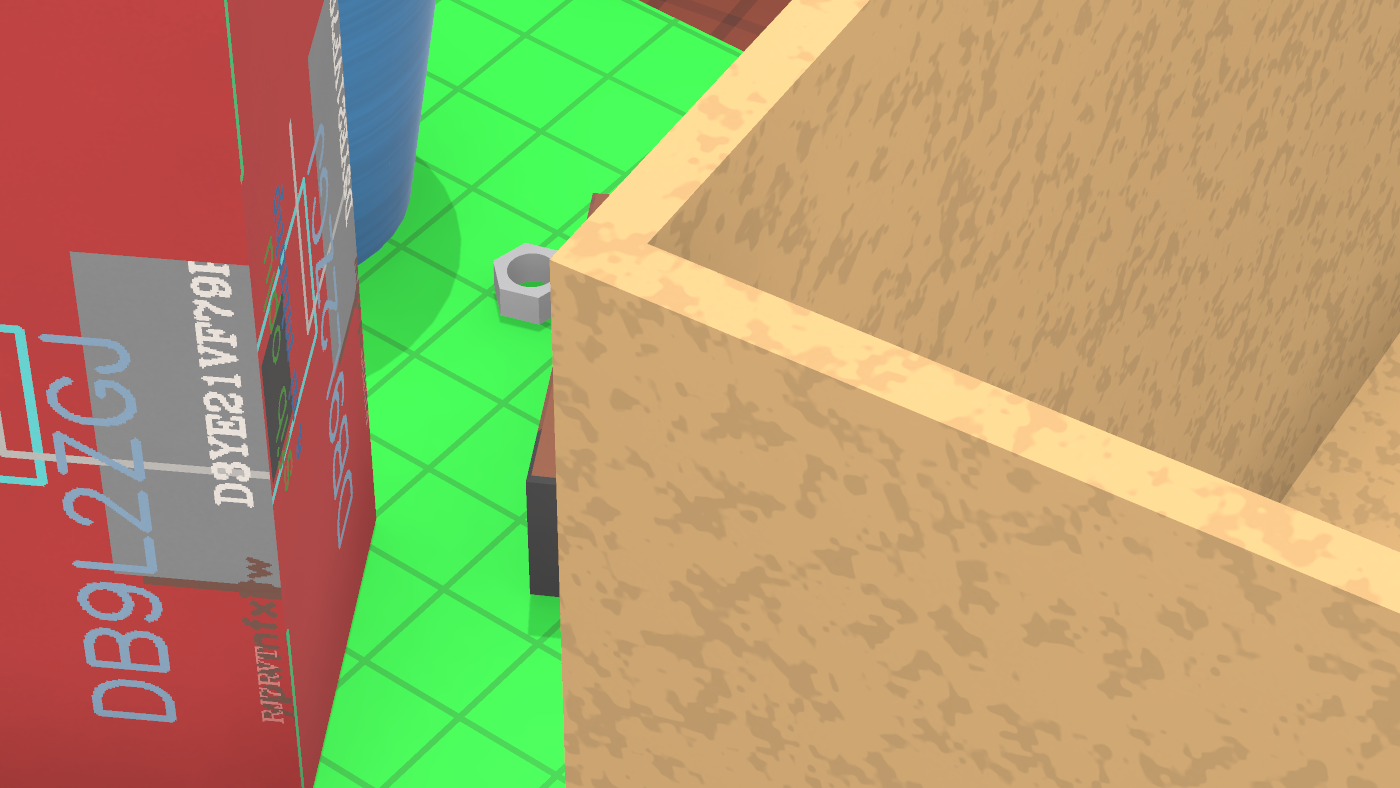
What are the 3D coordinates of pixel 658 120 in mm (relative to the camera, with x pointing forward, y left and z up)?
(780, 8, 52)

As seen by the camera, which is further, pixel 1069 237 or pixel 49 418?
pixel 49 418

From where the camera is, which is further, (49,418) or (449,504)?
(449,504)

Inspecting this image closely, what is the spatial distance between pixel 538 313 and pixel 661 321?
1.031 feet

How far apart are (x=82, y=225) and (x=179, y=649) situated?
0.086m

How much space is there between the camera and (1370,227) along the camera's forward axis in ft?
2.264

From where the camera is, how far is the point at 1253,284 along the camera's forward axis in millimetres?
640

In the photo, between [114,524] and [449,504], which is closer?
[114,524]

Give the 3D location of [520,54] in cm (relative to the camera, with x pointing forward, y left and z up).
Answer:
(79.4, 3.4, 6.5)

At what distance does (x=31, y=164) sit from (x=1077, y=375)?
0.482ft

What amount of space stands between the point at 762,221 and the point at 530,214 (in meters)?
0.309

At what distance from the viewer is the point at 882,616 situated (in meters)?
0.435

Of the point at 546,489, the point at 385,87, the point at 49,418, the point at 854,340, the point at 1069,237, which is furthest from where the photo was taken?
the point at 385,87

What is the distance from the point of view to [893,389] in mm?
414

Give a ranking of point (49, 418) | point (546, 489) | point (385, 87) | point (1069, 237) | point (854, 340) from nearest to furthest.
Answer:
1. point (854, 340)
2. point (1069, 237)
3. point (49, 418)
4. point (546, 489)
5. point (385, 87)

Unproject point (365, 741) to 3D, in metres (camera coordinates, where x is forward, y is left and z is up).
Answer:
(0.669, 0.054, -0.056)

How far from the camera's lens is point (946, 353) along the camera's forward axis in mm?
525

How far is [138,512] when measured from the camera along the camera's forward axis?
609 millimetres

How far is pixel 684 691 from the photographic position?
1.515ft

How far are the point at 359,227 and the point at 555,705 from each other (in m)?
0.112

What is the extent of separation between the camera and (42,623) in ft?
2.064

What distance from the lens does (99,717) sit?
64.3cm

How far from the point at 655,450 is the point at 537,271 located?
12.22 inches
